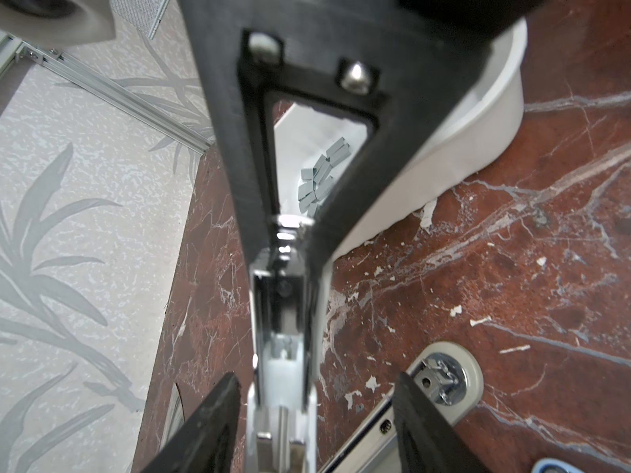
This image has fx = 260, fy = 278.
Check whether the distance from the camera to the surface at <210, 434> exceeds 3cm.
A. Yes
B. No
A.
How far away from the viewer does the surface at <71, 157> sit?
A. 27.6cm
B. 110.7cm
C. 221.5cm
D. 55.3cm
D.
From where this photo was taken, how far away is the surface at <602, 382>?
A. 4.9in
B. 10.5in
A.
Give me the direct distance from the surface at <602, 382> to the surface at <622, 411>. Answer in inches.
0.4in
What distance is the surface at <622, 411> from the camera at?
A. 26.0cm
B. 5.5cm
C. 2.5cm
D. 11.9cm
D.
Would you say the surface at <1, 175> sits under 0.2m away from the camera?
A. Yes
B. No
B.
